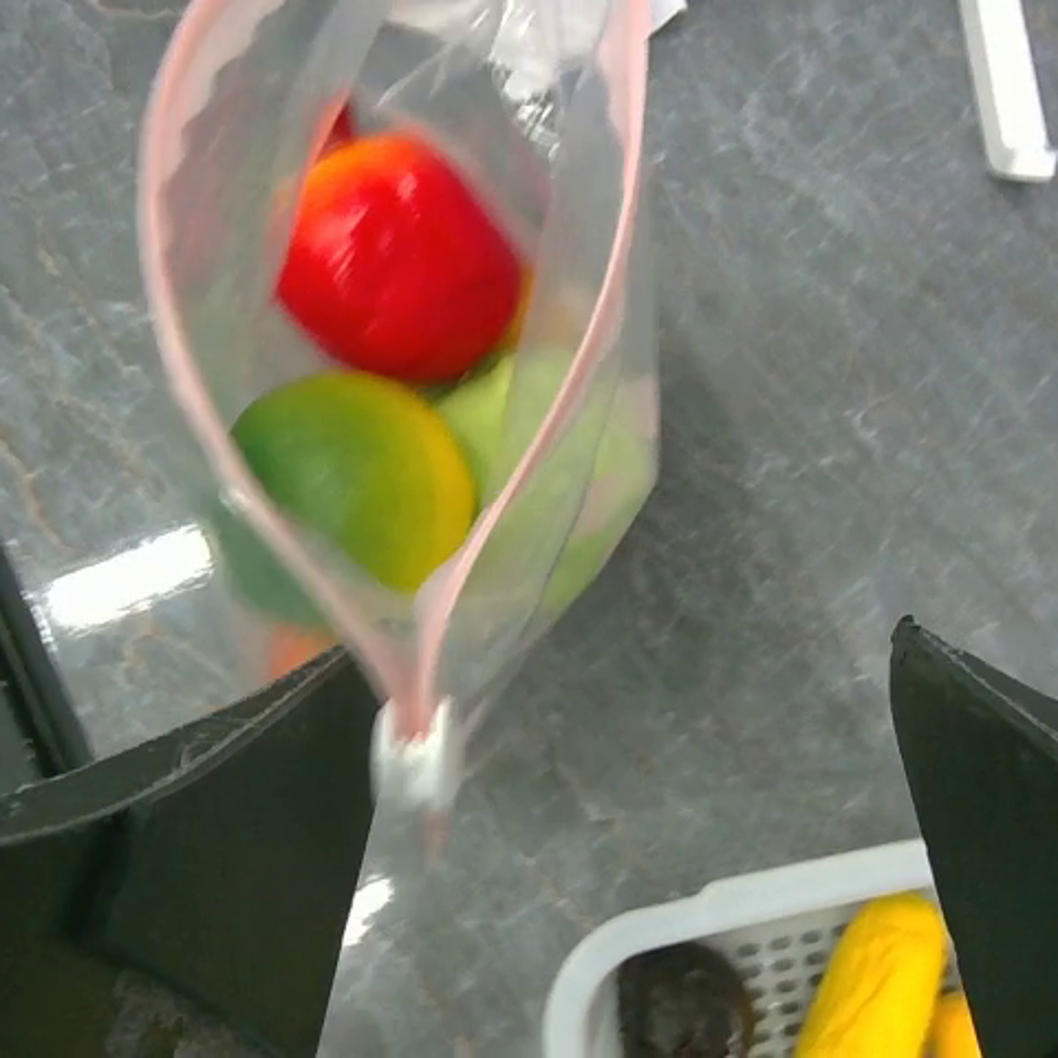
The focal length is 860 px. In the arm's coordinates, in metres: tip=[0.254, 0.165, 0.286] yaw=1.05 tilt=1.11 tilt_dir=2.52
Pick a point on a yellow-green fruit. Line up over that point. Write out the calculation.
Yellow-green fruit: at (378, 483)
Going straight down, the gripper lands at: (531, 708)
Offset right in the picture ~ -0.054 m
Offset up in the picture ~ 0.048 m
Picture right, in the arm's axes = (cos(yaw), sin(yaw)) = (cos(1.05), sin(1.05)) = (0.498, 0.867)
Picture up, in the arm's axes = (-sin(yaw), cos(yaw)) = (-0.867, 0.498)
Move = offset right * picture right + offset up * picture up = -0.054 * (0.498, 0.867) + 0.048 * (-0.867, 0.498) = (-0.069, -0.023) m
Target = tip + move = (0.254, 0.165) + (-0.069, -0.023) = (0.185, 0.142) m
Length of the move = sqrt((-0.069)**2 + (-0.023)**2) = 0.073 m
Lined up to begin with (within 0.02 m)? 0.073 >= 0.02, so no
